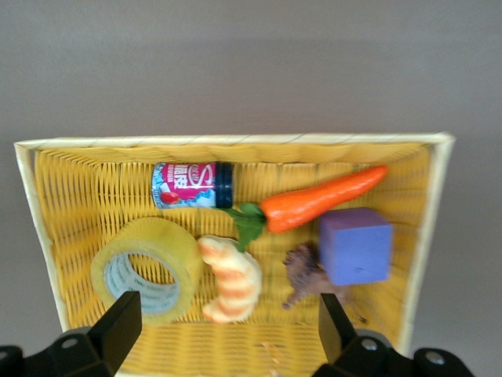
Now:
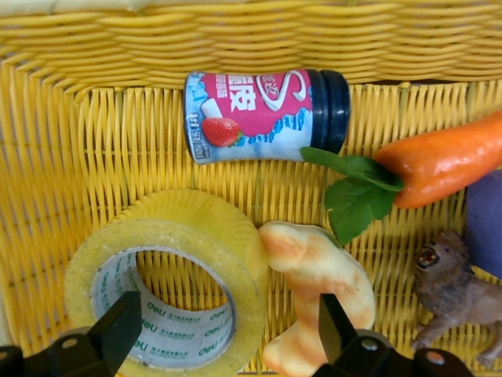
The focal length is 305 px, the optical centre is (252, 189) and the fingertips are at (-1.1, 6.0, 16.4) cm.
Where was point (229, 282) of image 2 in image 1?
[174, 271]
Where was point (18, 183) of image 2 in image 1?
[65, 215]
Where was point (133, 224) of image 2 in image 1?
[126, 241]
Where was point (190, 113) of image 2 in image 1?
[155, 189]
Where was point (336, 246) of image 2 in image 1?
[239, 251]
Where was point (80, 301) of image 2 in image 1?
[98, 277]
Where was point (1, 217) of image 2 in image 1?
[57, 233]
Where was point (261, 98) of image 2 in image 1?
[189, 182]
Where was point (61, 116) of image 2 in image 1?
[86, 177]
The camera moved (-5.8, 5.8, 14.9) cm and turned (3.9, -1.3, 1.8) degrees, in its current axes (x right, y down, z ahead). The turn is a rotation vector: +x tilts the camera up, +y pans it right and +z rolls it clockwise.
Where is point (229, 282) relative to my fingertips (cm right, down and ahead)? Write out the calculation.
Same point in image 1: (174, 271)
Lens distortion: small
Corrected for the turn = (174, 271) rotated by (-3.9, 1.3, -1.8) degrees = (183, 296)
Shift in x = 183 - 229 = -46 px
Pixels from centre = 183 - 252 = -69 px
Depth = (focal length * move right - pixels from centre * move ahead) / shift = (305 * (-5.8) - (-69) * 14.9) / (-46) = (-1769 - (-1028.1)) / (-46) = -740.9 / (-46) = 16.1 cm
Right of the camera = (x - centre x) * depth / focal length = (229 - 252) * 16.1 / 305 = -1.2 cm
Down from the camera = (y - centre y) * depth / focal length = (282 - 189) * 16.1 / 305 = 4.9 cm
Offset = (right, down, depth) - fingertips = (-1.2, 4.9, 16.1) - (-1.1, 6.0, 16.4) = (-0.1, -1.1, -0.3) cm
Is that point where the fingertips would close? maybe
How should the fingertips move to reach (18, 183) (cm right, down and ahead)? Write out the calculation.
Same point in image 1: (65, 215)
Lens distortion: small
Corrected for the turn = (65, 215) rotated by (-3.9, 1.3, -1.8) degrees = (74, 241)
Shift in y = 241 - 183 = 58 px
Pixels from centre = 241 - 189 = 52 px
Depth = (focal length * move down - pixels from centre * move ahead) / shift = (305 * 5.8 - 52 * 14.9) / 58 = (1769 - 774.8) / 58 = 994.2 / 58 = 17.1 cm
Right of the camera ~ -13.3 cm
Down from the camera ~ -0.4 cm
Offset = (right, down, depth) - fingertips = (-13.3, -0.4, 17.1) - (-1.1, 6.0, 16.4) = (-12.2, -6.4, 0.7) cm
Is that point where the fingertips would close? no
